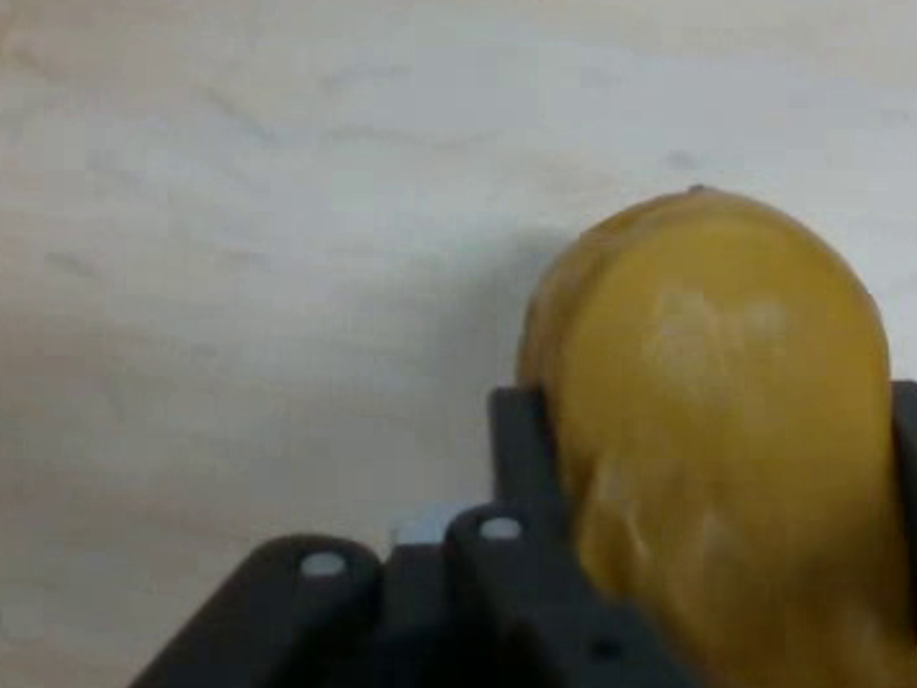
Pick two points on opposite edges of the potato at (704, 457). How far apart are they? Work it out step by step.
Physical size ~ 3.7 cm
Edge pixels: (559, 472), (893, 438)
Apparent size = sqrt((893 - 559)**2 + (472 - 438)**2) = 336 px
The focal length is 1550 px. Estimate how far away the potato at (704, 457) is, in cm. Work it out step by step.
Distance = focal length * physical size / apparent size = 1550 * 3.7 / 336 = 17.1 cm
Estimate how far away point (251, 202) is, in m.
0.286
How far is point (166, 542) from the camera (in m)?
0.274
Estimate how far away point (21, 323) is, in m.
0.282
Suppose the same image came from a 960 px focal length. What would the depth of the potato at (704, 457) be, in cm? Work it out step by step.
Distance = focal length * physical size / apparent size = 960 * 3.7 / 336 = 10.6 cm
